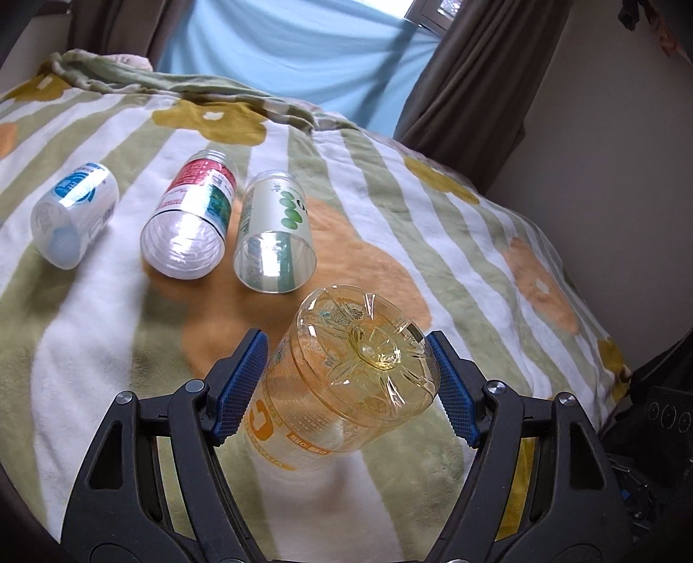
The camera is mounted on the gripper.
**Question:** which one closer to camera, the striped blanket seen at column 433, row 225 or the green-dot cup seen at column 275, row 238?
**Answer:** The green-dot cup

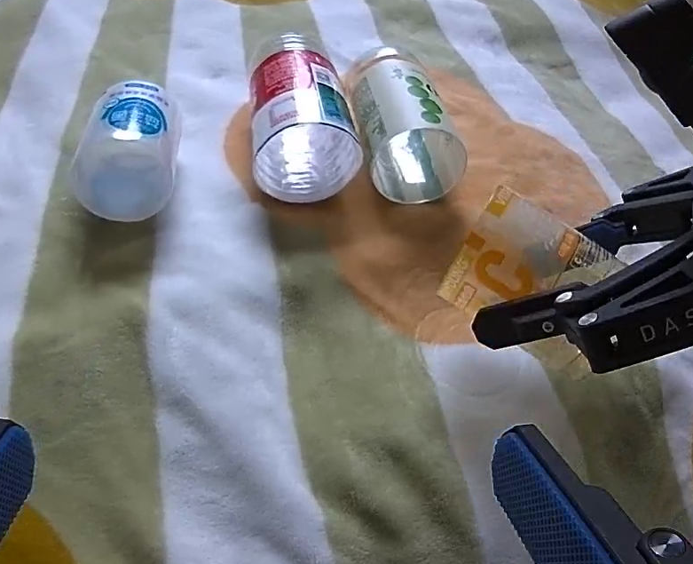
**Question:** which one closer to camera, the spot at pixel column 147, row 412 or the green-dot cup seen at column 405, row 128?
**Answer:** The spot at pixel column 147, row 412

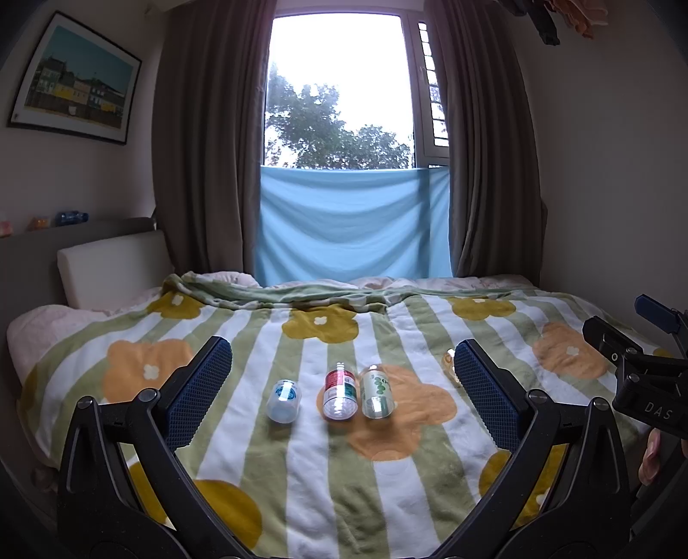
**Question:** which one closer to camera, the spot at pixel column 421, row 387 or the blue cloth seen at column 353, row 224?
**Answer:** The spot at pixel column 421, row 387

